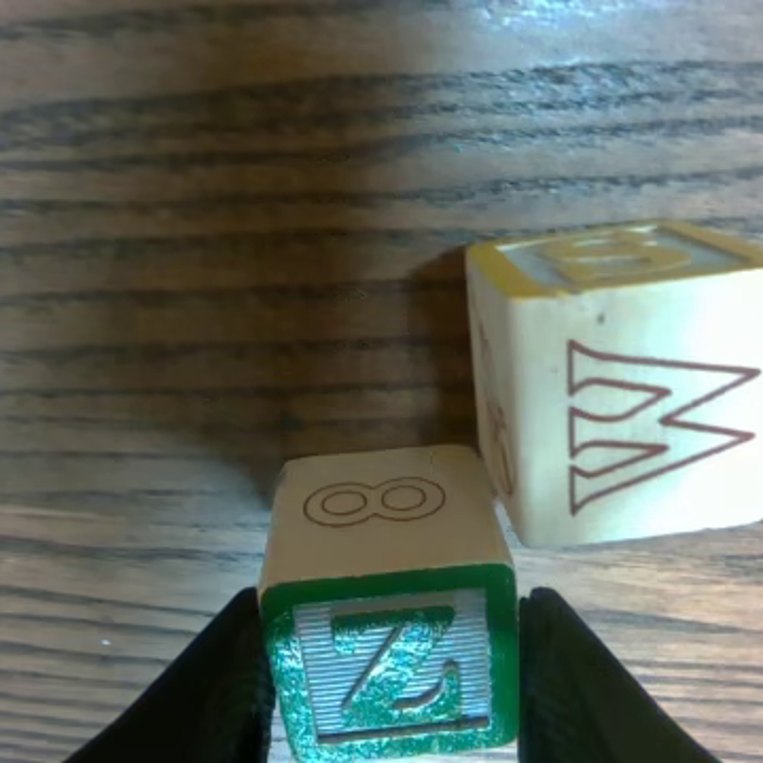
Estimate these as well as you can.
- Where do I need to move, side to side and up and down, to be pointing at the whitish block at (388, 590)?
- Right: 0.0 inches / up: 0.6 inches
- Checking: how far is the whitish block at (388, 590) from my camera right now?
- 3.2 inches
